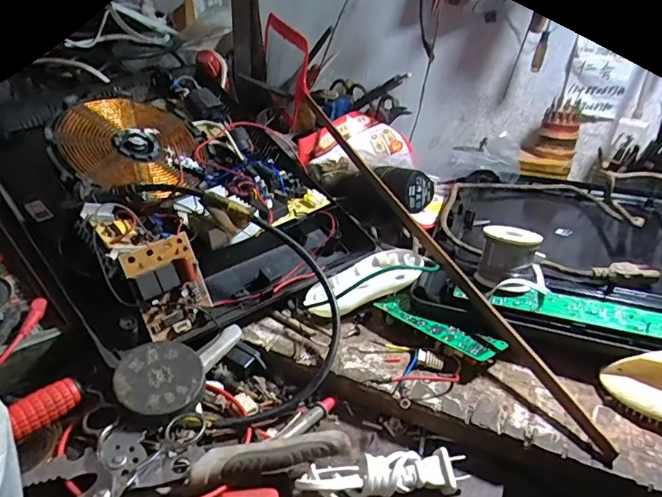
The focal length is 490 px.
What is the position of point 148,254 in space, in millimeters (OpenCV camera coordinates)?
(-147, 5, 390)

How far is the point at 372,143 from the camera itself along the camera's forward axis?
2.672 ft

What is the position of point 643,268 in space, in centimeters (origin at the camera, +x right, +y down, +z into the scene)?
(31.9, 2.1, 49.6)

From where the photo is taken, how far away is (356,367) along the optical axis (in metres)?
0.394

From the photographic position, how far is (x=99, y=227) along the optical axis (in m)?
0.397

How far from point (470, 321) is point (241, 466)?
0.234 metres

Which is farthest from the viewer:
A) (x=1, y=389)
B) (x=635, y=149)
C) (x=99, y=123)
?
(x=635, y=149)

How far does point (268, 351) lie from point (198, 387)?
86 mm

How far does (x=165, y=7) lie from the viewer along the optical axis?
108.0 centimetres

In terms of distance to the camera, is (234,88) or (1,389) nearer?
(1,389)

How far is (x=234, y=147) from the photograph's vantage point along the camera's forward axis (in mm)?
561

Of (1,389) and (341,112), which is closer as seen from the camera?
(1,389)

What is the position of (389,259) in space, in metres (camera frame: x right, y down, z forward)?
(0.060, 0.011, 0.498)

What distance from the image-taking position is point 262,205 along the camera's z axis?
0.478 meters

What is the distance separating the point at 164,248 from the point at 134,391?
122 millimetres

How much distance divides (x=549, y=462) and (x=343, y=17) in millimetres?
844

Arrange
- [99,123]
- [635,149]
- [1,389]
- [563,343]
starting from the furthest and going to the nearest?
[635,149] > [99,123] > [563,343] > [1,389]

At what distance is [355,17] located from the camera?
3.027 ft

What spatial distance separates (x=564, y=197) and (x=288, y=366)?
572mm

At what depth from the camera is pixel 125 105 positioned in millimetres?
546

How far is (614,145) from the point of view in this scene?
0.845 meters

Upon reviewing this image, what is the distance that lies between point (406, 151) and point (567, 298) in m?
0.450

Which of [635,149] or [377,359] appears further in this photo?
[635,149]
